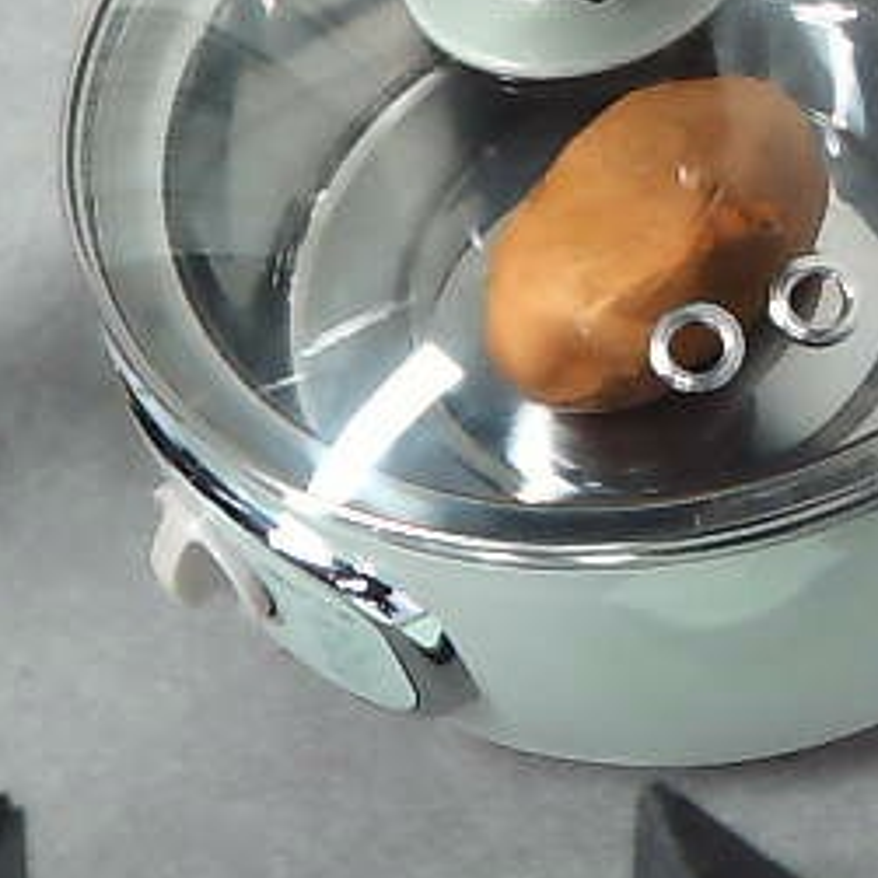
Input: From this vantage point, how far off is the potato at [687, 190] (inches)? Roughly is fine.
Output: 14 in
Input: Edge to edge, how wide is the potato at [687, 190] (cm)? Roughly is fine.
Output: 6 cm
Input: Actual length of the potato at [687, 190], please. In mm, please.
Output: 90 mm
